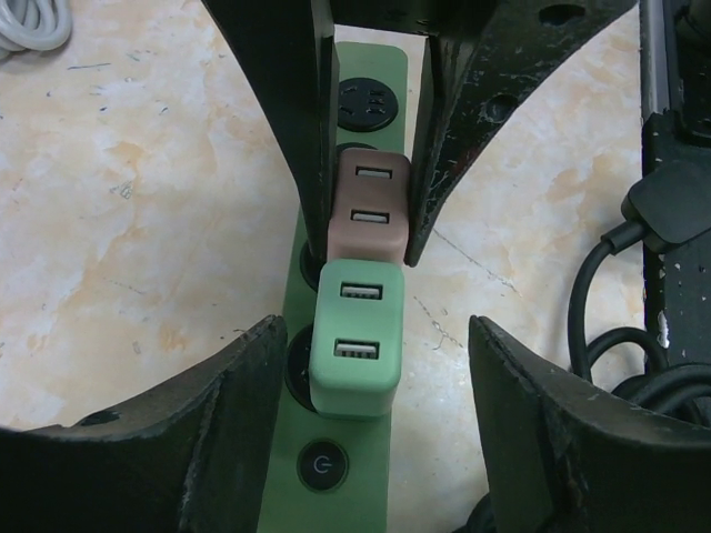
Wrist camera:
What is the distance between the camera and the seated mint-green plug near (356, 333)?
It's 0.133 m away.
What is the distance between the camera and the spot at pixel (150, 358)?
It's 0.210 m away.
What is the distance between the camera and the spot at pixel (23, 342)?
It's 0.213 m away.
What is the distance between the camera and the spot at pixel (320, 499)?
It's 0.159 m away.
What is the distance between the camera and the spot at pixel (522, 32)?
It's 0.087 m away.
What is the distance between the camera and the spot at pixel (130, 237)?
It's 0.238 m away.
